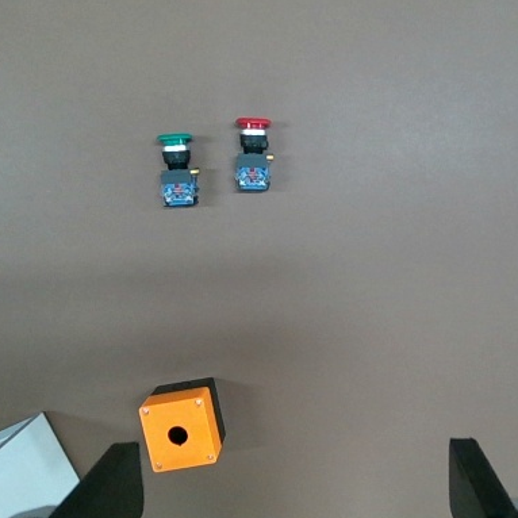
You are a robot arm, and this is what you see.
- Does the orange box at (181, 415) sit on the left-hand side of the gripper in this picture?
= Yes
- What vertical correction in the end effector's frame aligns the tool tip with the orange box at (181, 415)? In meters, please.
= down 0.158
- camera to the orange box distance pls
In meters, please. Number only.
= 0.572
